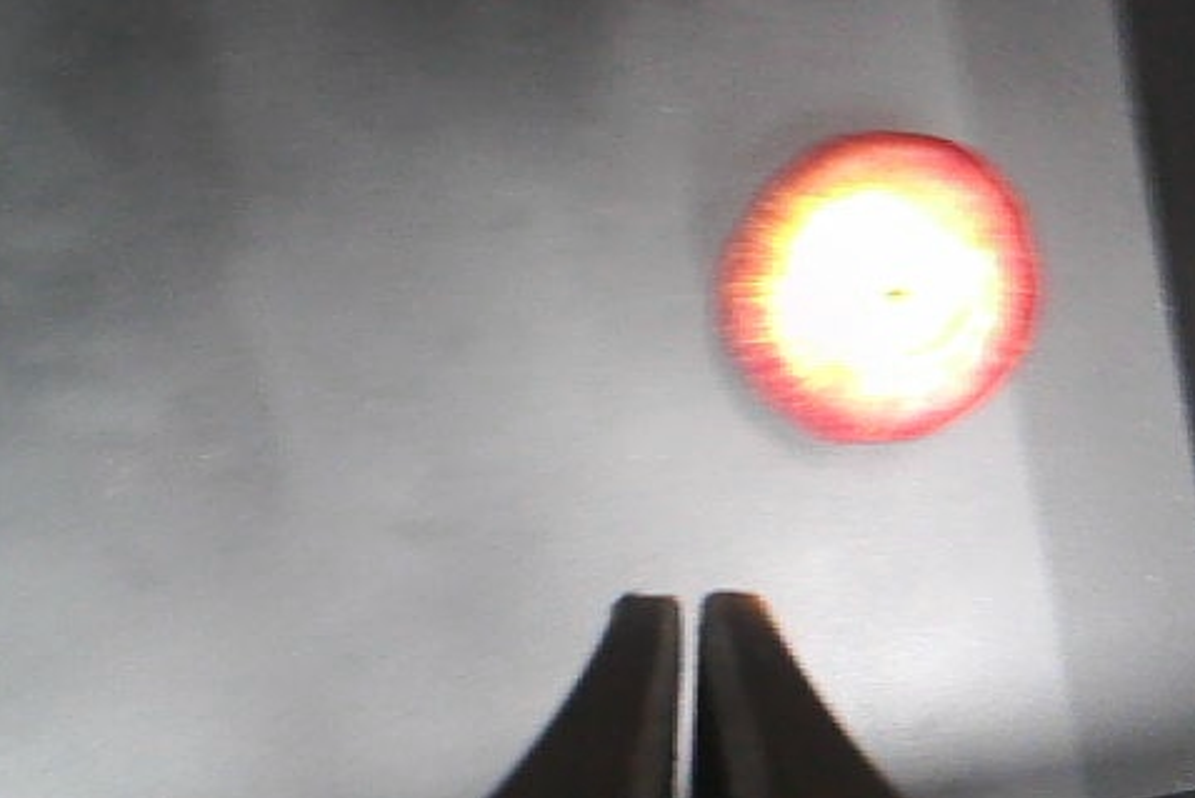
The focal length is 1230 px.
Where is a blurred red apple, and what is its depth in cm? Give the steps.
Position in the image: (881, 281)
Edge pixels: (878, 136), (878, 441)
Span in the image = 441 - 136 = 305 px
Real span ≈ 7.2 cm
Distance from the camera = focal length · real span / span in the image = 1230 · 7.2 / 305 = 29.0 cm
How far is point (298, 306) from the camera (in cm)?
36.1
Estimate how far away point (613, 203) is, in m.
0.358
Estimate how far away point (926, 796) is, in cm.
36.0
